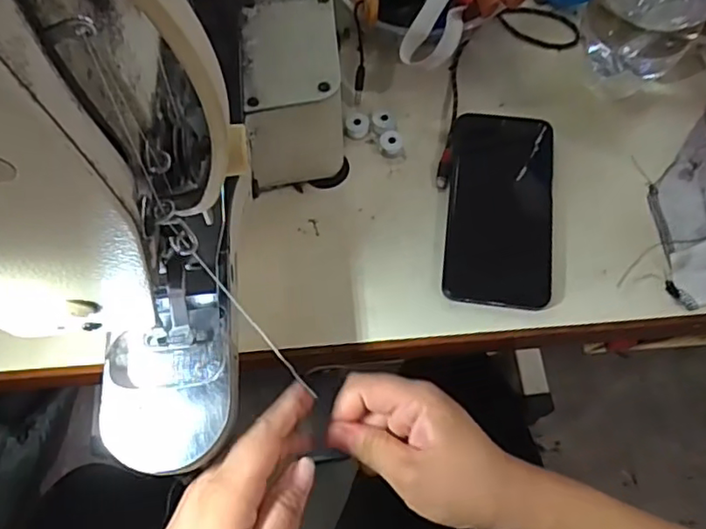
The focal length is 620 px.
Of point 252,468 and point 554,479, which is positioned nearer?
point 252,468

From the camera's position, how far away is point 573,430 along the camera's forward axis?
1.121 metres

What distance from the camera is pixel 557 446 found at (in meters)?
1.113

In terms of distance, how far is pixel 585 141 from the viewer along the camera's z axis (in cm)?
51.3

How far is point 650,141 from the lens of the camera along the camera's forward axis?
518 mm

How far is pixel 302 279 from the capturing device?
46.5cm

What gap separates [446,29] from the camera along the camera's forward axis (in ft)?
1.610

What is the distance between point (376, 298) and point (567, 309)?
0.139 meters

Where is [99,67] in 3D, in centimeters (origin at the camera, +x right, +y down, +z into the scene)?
(-7.3, -5.7, 17.5)

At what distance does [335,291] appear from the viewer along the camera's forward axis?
1.526 ft

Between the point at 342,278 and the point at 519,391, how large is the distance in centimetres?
72.8

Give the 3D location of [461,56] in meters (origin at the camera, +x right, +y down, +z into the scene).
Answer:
(0.097, -0.187, 0.559)

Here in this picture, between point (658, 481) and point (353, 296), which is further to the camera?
point (658, 481)

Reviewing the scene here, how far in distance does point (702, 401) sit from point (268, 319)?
1031 millimetres

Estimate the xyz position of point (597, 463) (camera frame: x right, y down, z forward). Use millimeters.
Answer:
(430, 353, 1108)

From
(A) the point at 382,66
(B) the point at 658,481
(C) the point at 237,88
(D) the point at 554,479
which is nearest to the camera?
(D) the point at 554,479

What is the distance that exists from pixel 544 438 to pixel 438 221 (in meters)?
0.770

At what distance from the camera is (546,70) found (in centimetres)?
54.8

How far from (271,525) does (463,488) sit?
0.373ft

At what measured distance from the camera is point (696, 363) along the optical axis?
3.902 feet

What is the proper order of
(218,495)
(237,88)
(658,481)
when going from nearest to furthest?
(218,495) < (237,88) < (658,481)

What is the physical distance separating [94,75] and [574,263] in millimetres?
390

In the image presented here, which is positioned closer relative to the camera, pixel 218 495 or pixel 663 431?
pixel 218 495
